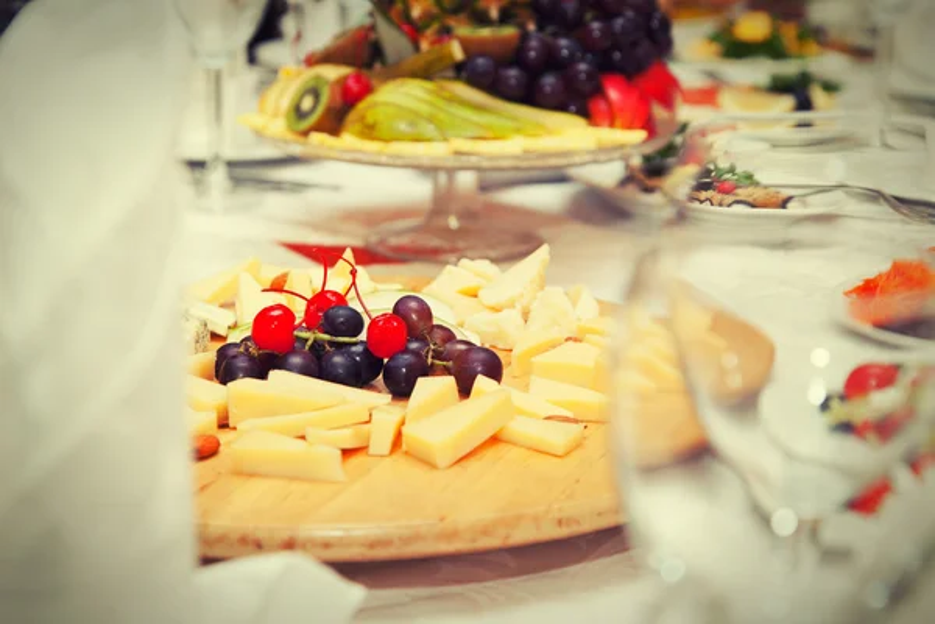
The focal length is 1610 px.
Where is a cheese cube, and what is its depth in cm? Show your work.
Pixel: (309, 420)
Endpoints: (237, 428), (368, 414)
Apparent size = sqrt((368 - 237)**2 + (428 - 414)**2) = 132 px
Physical size ~ 6.0 cm
Distance = focal length * physical size / apparent size = 1610 * 6.0 / 132 = 73.2 cm
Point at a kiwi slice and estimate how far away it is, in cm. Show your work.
Pixel: (309, 106)
Endpoints: (298, 133), (321, 77)
Apparent size = sqrt((321 - 298)**2 + (133 - 77)**2) = 61 px
Physical size ~ 4.7 cm
Distance = focal length * physical size / apparent size = 1610 * 4.7 / 61 = 124.0 cm
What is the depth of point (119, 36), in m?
0.480
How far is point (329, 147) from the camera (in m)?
1.167
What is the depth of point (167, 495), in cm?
49.6
